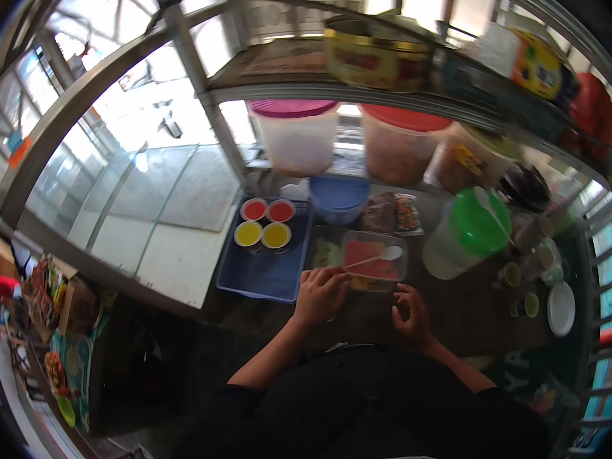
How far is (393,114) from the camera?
0.381 metres

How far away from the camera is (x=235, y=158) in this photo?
0.538 meters

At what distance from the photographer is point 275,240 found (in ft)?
2.036

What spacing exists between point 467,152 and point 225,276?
2.199 ft

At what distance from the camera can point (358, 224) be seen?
2.278ft

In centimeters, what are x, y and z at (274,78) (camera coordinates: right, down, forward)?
(-5.6, -26.0, 34.4)

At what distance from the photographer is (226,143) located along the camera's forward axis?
0.484 metres

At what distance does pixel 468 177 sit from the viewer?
484 millimetres

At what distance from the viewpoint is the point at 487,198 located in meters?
0.405

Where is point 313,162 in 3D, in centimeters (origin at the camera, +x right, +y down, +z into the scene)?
(1.8, -17.0, 58.1)

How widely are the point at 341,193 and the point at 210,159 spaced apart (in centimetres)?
52.0

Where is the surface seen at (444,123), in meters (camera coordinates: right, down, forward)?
(0.264, -0.203, 0.360)

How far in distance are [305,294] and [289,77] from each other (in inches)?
15.83

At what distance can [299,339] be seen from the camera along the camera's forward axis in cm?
42.8

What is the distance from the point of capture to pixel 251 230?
629mm

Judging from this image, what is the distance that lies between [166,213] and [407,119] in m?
0.732

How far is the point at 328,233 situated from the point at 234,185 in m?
0.327

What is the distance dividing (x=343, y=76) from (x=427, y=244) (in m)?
0.541
